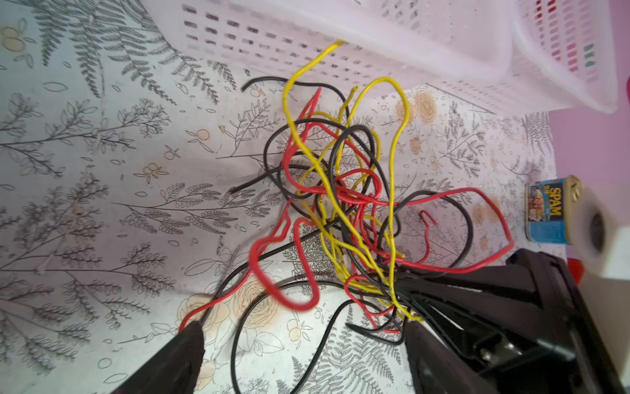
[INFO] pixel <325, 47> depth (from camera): 13.4 centimeters
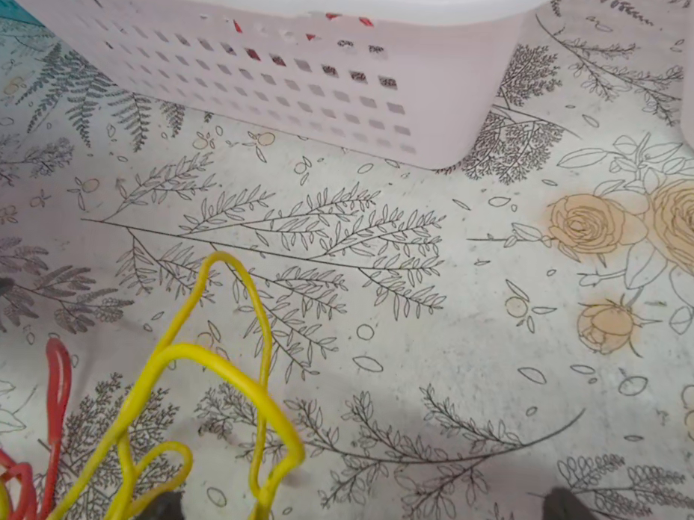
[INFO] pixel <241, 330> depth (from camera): 19.5 centimeters
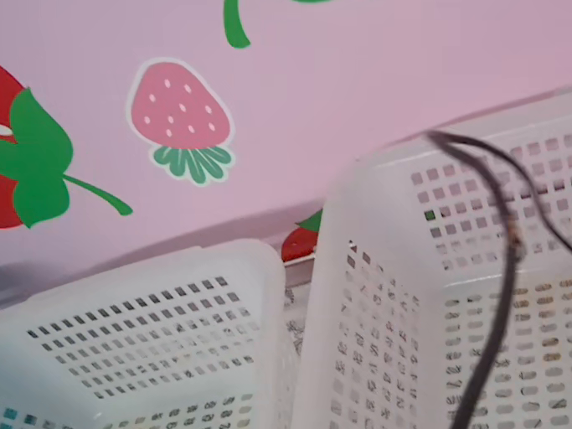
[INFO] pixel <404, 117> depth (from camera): 38.5 centimeters
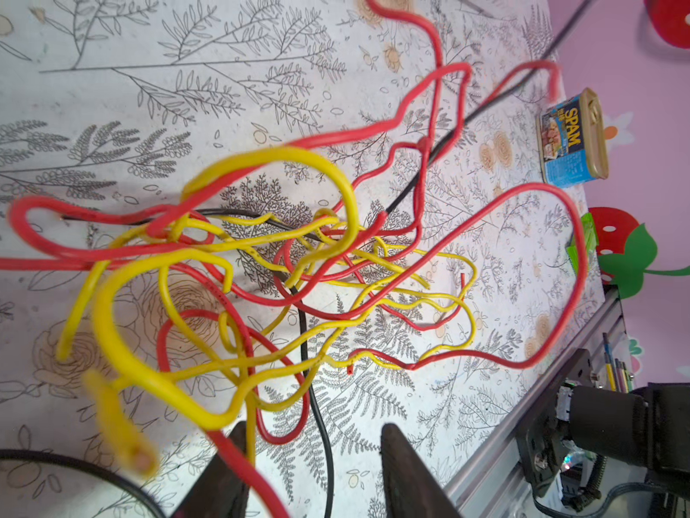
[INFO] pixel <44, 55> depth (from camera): 11.0 centimeters
